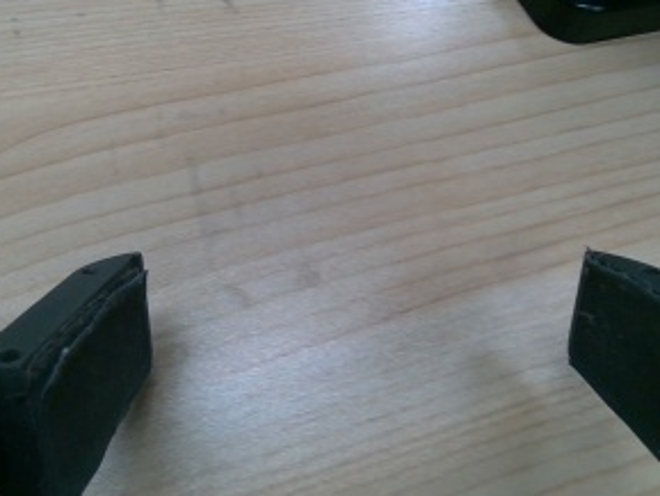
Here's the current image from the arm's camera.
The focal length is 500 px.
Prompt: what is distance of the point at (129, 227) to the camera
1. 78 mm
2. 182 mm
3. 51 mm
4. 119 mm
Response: 4

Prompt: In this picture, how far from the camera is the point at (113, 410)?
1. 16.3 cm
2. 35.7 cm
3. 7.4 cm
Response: 3

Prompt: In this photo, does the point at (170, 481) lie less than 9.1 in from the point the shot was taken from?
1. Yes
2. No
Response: 1

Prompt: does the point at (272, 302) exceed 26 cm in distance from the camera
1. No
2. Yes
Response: 1

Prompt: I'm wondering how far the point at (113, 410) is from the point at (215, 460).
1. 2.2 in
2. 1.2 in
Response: 2

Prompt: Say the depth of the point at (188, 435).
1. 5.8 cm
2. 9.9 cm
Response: 2

